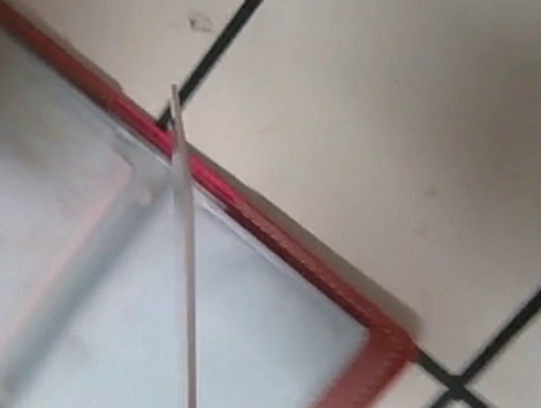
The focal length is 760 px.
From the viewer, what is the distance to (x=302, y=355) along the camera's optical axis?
7.35 inches

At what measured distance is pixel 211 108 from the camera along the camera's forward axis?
0.647ft

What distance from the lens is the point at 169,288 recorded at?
0.19 m

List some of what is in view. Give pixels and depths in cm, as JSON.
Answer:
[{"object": "open holder", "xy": [86, 355], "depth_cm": 19.8}]

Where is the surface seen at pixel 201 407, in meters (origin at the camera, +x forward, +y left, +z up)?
(0.192, 0.018, -0.052)

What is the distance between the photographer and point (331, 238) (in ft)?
0.63

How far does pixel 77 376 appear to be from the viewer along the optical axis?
0.20 m

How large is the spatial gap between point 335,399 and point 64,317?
0.07 m

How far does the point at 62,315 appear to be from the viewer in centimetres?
19.8

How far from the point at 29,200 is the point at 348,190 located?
0.08 metres

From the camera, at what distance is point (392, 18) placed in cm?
18.9

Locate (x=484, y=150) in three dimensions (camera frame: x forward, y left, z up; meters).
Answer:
(0.186, -0.050, 0.012)

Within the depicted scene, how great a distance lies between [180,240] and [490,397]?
8.5 cm

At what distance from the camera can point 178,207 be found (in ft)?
0.63

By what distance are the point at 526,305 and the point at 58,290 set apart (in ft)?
0.39
